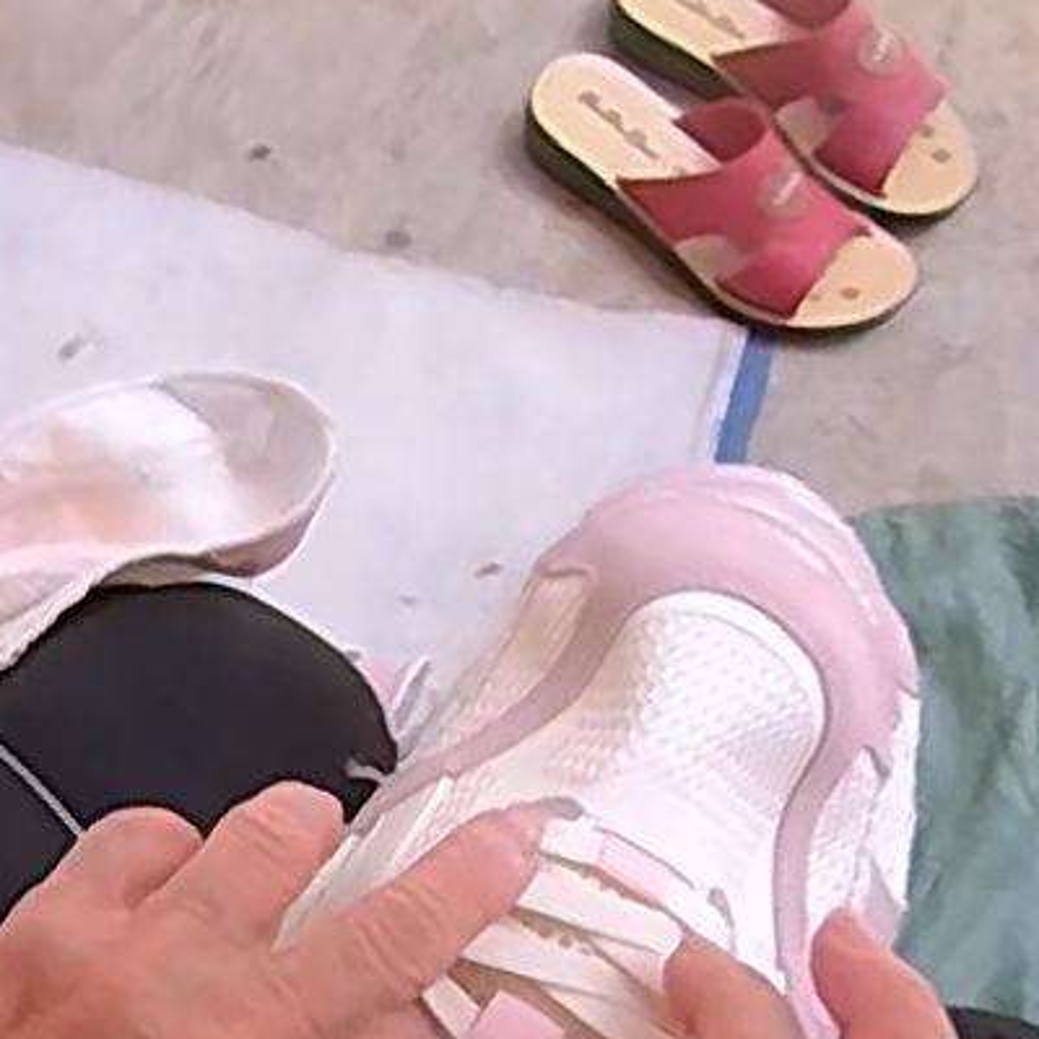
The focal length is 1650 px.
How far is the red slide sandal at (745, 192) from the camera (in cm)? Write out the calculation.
Edge pixels: (553, 60), (882, 321)
Physical size ≈ 22.2 cm
Size in the image = √((882 − 553)² + (321 − 60)²) = 420 px
Depth = focal length × physical size / size in the image = 1650 × 22.2 / 420 = 87.2 cm
